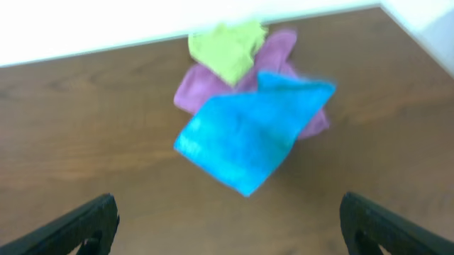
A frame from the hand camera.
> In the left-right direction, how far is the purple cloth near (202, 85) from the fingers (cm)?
left by 5.0 centimeters
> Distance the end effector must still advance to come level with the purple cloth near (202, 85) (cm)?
40.7 centimeters
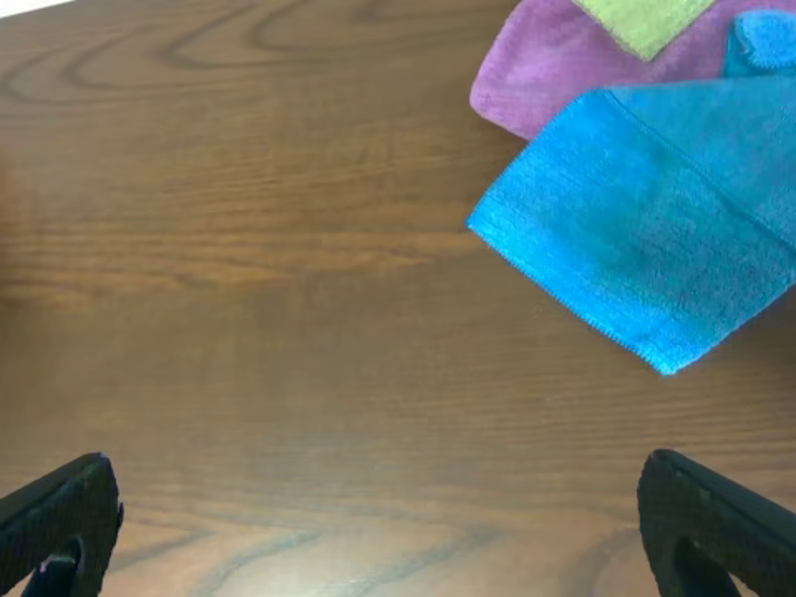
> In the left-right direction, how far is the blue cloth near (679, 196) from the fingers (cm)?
right by 19.5 centimeters
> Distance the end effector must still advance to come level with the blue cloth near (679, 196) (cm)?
26.7 centimeters
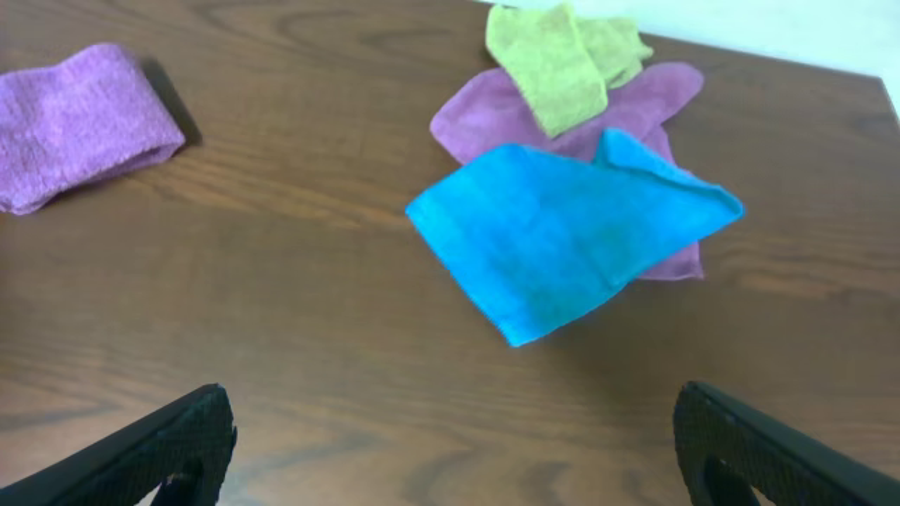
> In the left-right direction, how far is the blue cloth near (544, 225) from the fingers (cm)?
right by 9.0 centimeters
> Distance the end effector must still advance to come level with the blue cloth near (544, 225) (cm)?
32.8 centimeters
